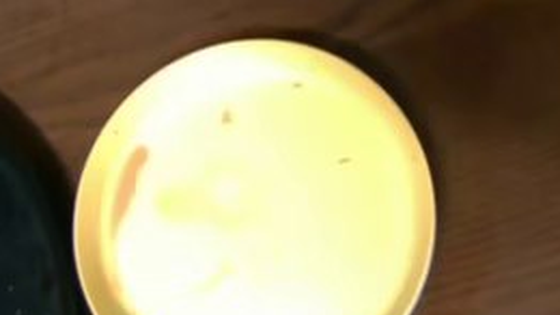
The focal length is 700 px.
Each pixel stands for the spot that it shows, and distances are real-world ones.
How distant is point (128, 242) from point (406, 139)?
0.16m

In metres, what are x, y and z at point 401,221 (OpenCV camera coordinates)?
(0.059, 0.031, 0.348)

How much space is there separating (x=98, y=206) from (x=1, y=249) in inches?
2.84

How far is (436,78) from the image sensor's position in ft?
1.24

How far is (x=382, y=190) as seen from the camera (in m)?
0.35

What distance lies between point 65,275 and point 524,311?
24.0 cm

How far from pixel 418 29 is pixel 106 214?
0.20m

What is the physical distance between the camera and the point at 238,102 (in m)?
0.38

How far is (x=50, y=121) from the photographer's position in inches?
16.39

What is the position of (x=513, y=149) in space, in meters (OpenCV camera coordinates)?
(0.117, -0.004, 0.359)

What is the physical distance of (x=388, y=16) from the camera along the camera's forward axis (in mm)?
391

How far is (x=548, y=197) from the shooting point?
35.0cm

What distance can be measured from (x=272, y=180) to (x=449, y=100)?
10.1 centimetres

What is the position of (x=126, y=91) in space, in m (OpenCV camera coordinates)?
(-0.092, -0.039, 0.412)

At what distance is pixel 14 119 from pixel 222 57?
0.475ft

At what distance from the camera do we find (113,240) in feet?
1.23

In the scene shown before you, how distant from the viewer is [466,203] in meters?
0.36

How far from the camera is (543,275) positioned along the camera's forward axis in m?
0.34
